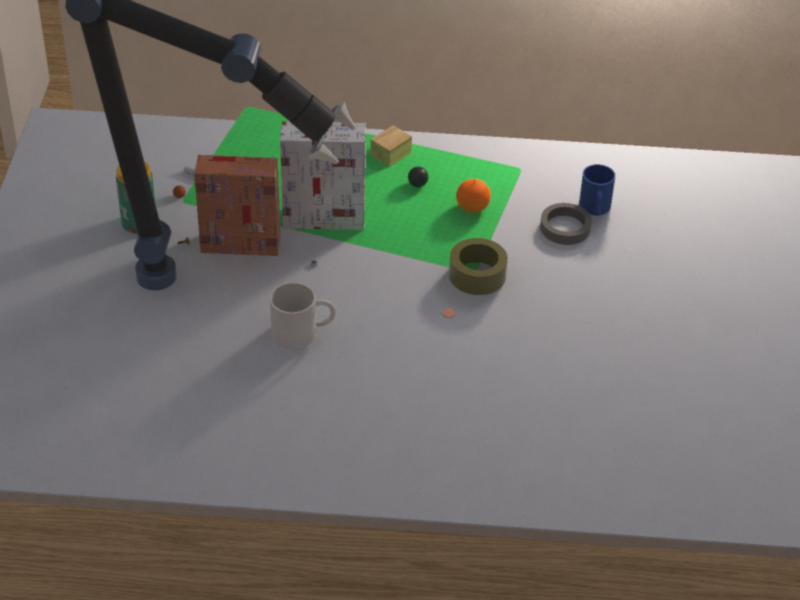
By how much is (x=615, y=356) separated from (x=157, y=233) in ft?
2.87

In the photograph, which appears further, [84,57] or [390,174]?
[84,57]

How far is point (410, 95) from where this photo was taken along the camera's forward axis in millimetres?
3821

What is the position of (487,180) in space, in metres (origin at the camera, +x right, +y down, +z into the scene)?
(0.180, -0.246, 3.367)

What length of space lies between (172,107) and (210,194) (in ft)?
2.87

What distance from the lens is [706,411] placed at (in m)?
2.91

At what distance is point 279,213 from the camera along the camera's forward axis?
3.18 metres

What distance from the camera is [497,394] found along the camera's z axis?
2930 mm

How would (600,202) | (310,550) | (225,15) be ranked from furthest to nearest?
(225,15) > (310,550) > (600,202)

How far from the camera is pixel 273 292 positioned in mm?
2979

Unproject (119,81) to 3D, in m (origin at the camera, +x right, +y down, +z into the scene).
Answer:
(-0.481, -0.375, 2.806)

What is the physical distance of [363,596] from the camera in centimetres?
338.1

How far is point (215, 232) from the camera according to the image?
3.15 m

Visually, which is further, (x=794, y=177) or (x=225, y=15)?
(x=225, y=15)

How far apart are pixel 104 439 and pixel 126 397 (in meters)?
0.10

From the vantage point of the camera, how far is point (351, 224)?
3.23 metres

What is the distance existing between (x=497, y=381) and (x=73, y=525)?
3.551 ft
